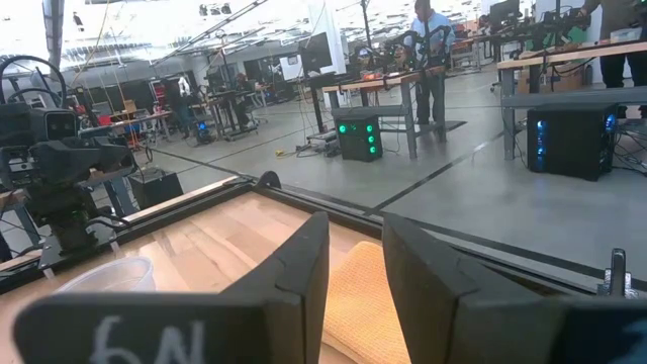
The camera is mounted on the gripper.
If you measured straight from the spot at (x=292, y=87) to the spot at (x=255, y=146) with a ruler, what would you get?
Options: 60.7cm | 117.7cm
117.7cm

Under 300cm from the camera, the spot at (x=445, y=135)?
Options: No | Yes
No

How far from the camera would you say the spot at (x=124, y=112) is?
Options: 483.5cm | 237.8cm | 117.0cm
483.5cm

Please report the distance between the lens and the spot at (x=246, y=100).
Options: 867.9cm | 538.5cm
538.5cm

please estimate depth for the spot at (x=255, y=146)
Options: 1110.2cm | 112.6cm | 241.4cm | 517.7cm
517.7cm

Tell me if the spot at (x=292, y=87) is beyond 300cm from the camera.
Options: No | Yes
Yes

